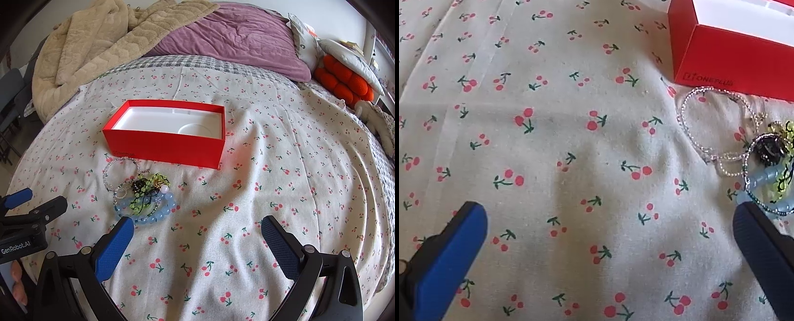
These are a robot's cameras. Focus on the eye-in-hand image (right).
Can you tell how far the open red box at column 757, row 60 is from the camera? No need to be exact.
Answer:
0.18 meters
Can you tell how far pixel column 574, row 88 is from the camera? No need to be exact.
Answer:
0.20 meters
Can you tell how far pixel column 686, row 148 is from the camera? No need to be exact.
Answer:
0.19 meters
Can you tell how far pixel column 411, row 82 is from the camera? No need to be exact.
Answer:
0.21 meters
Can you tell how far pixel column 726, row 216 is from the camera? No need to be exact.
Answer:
0.17 meters
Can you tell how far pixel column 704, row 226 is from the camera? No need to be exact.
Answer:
0.16 meters
